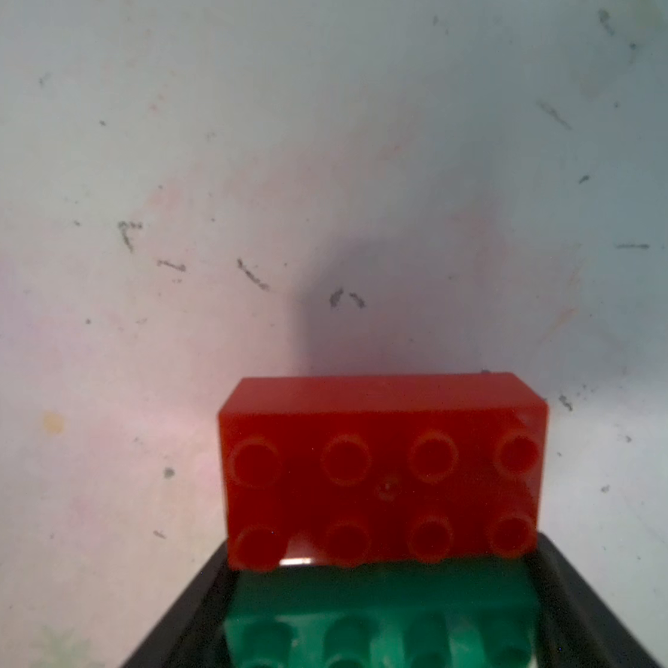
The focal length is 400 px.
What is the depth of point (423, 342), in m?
0.11
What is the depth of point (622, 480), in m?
0.13
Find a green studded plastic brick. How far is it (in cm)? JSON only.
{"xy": [465, 601], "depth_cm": 7.4}
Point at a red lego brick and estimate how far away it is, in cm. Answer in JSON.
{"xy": [374, 469], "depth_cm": 7.4}
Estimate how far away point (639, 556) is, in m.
0.14
